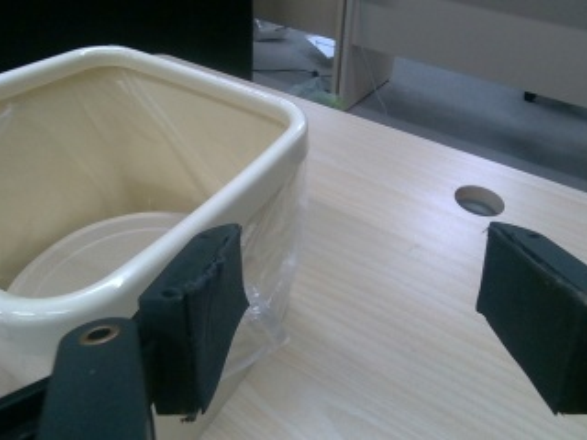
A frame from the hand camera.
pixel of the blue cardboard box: not visible
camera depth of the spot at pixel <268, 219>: 19 cm
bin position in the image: <92, 248>
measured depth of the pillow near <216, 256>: can't see any pillow
